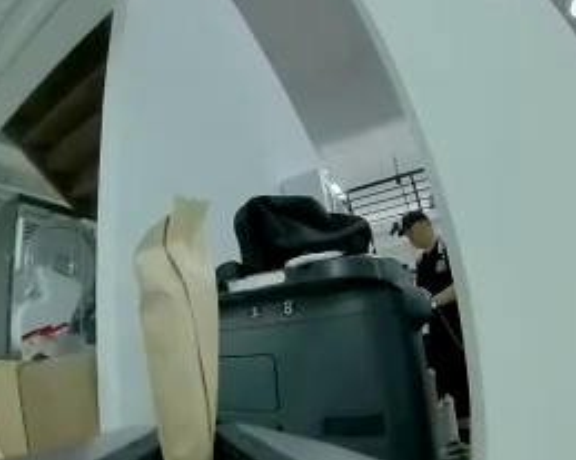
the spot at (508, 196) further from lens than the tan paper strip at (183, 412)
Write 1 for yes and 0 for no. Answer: 1
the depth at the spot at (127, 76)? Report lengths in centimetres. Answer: 105.4 centimetres
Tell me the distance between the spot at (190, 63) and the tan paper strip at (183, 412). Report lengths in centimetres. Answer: 174.6 centimetres
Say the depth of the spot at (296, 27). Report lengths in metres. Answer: 4.582 metres
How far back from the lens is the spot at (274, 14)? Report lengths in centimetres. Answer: 437.3 centimetres
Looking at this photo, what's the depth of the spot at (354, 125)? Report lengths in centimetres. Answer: 621.9 centimetres
